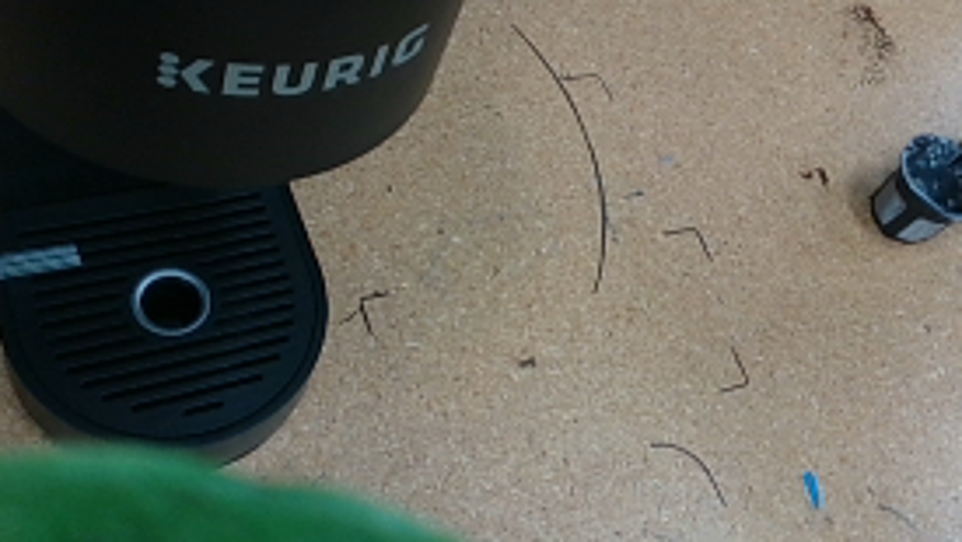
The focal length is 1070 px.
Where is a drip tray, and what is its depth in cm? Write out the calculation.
Position in the image: (162, 312)
Opposite edges: (8, 355), (322, 302)
Apparent span = √((322 − 8)² + (355 − 302)²) = 318 px
True span ≈ 11.4 cm
Depth = focal length × true span ÷ apparent span = 1070 × 11.4 ÷ 318 = 38.4 cm
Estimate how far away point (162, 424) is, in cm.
38.2
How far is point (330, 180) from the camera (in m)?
0.489
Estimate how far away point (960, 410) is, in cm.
52.5
